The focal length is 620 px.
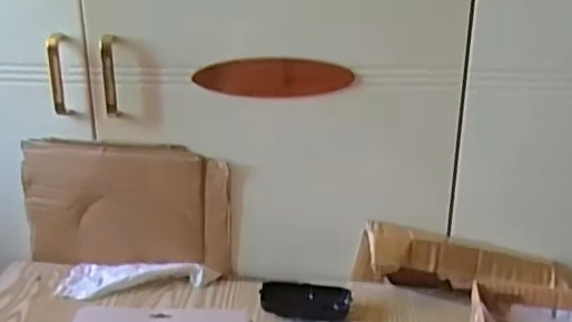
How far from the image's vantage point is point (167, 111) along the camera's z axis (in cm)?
78.9

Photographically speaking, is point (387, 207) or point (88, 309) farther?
point (387, 207)

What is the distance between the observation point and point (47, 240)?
86.1cm

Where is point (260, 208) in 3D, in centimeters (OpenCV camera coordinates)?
(-3.4, 6.4, 83.8)

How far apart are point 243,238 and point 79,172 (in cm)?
23.4

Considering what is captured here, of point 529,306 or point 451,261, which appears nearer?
point 529,306

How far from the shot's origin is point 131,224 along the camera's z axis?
839 mm

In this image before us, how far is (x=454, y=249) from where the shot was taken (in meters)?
0.79

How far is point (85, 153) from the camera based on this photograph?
31.41 inches

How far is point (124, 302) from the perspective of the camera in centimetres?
79.5

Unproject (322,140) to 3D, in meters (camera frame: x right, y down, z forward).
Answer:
(0.047, -0.026, 0.816)

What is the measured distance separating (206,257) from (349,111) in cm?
27.8

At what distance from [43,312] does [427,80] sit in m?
0.55

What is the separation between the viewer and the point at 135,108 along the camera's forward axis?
0.80 metres

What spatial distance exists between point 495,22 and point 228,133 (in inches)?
13.88

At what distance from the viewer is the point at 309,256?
863mm

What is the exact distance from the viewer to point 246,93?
0.79 meters

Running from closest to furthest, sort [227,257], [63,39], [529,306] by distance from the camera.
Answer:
[529,306]
[63,39]
[227,257]

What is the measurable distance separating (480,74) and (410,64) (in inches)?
3.36

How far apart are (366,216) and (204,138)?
24.2 centimetres

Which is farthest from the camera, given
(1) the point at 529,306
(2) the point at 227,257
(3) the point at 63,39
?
(2) the point at 227,257

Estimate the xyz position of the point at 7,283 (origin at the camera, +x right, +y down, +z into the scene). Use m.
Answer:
(-0.370, 0.163, 0.815)

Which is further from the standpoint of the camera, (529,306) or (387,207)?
(387,207)
